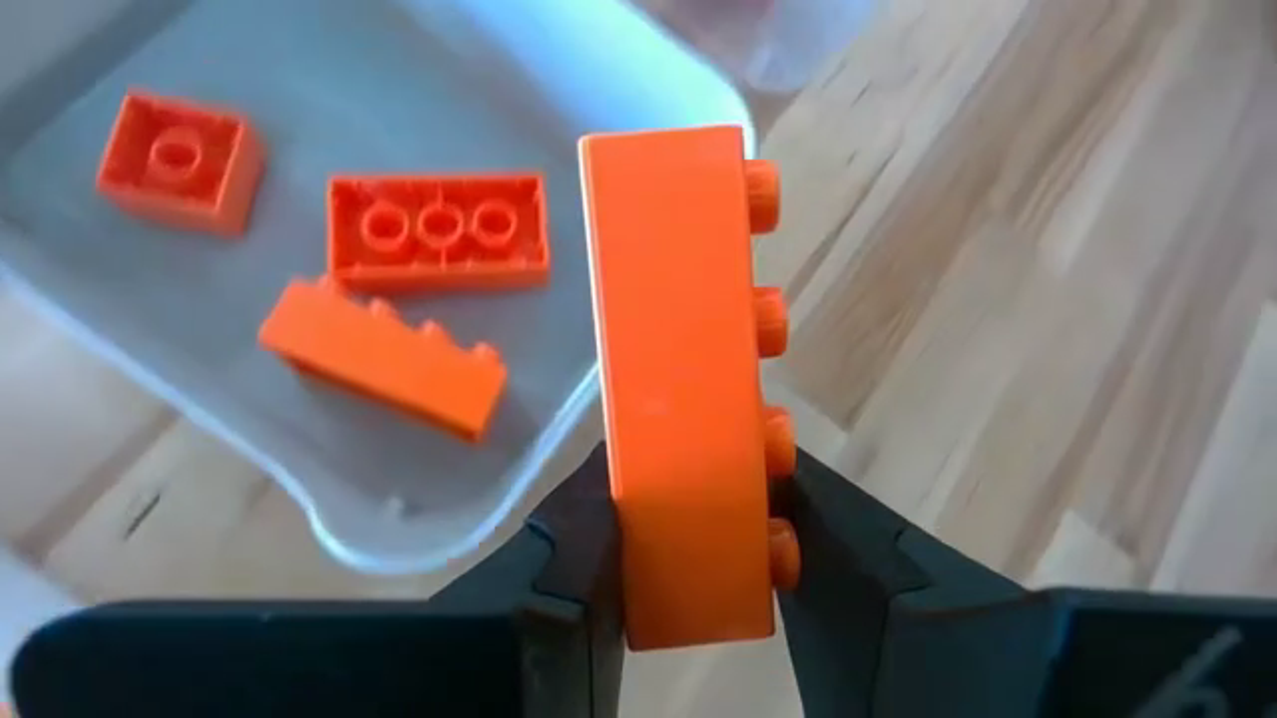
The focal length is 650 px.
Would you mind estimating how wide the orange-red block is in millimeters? 20 millimeters
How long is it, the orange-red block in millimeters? 66 millimeters
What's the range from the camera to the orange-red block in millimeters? 83 millimeters
